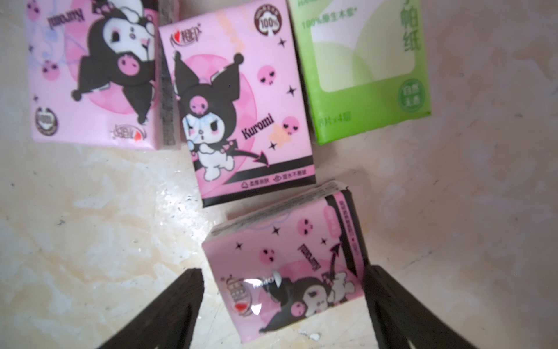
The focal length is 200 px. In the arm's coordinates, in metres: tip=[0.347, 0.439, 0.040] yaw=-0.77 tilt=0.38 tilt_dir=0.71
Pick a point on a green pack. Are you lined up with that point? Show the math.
Green pack: pixel (359, 39)
Where the gripper would land: (281, 284)
Gap right in the image ≈ 0.031 m
Gap up in the image ≈ 0.102 m
Image right, in the arm's axes = (cos(yaw), sin(yaw)) = (cos(-0.77), sin(-0.77)) = (0.718, -0.696)
Image up, in the arm's axes = (-sin(yaw), cos(yaw)) = (0.696, 0.718)
Move = gap right * image right + gap up * image up = 0.031 * (0.718, -0.696) + 0.102 * (0.696, 0.718) = (0.093, 0.052) m
New position = tip + move = (0.347, 0.439) + (0.093, 0.052) = (0.440, 0.491) m
Length of the move = sqrt(0.093^2 + 0.052^2) = 0.107 m
Lined up (within 0.02 m)? 0.107 >= 0.02, so no
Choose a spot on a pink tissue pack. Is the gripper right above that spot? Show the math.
Pink tissue pack: pixel (287, 257)
Where the gripper would land: (281, 284)
Gap right in the image ≈ 0.003 m
Gap up in the image ≈ 0.016 m
Image right, in the arm's axes = (cos(yaw), sin(yaw)) = (cos(-0.77), sin(-0.77)) = (0.718, -0.696)
Image up, in the arm's axes = (-sin(yaw), cos(yaw)) = (0.696, 0.718)
Move = gap right * image right + gap up * image up = 0.003 * (0.718, -0.696) + 0.016 * (0.696, 0.718) = (0.013, 0.009) m
New position = tip + move = (0.347, 0.439) + (0.013, 0.009) = (0.360, 0.448) m
Length of the move = sqrt(0.013^2 + 0.009^2) = 0.016 m
Lined up (within 0.02 m)? 0.016 < 0.02, so yes
